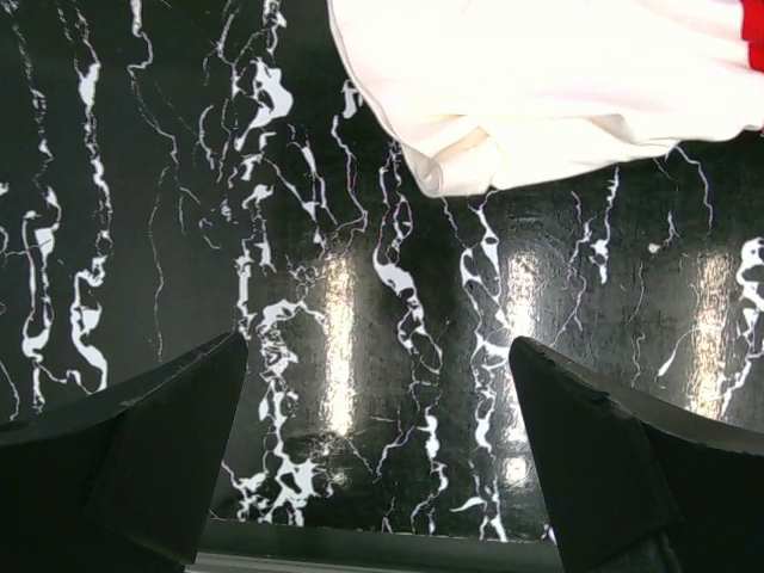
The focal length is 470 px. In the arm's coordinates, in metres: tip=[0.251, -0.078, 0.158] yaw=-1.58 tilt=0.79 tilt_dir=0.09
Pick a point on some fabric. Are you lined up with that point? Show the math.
Fabric: pixel (505, 94)
Going straight down, the gripper lands at: (402, 303)
Offset right in the picture ≈ 0.057 m
Offset up in the picture ≈ 0.121 m
Picture right, in the arm's axes = (cos(yaw), sin(yaw)) = (cos(-1.58), sin(-1.58)) = (-0.009, -1.000)
Picture up, in the arm's axes = (-sin(yaw), cos(yaw)) = (1.000, -0.009)
Move = offset right * picture right + offset up * picture up = 0.057 * (-0.009, -1.000) + 0.121 * (1.000, -0.009) = (0.120, -0.058) m
Goal = tip + move = (0.251, -0.078) + (0.120, -0.058) = (0.371, -0.136) m
Length of the move = sqrt(0.120^2 + (-0.058)^2) = 0.133 m
Lined up (within 0.02 m)? 0.133 >= 0.02, so no
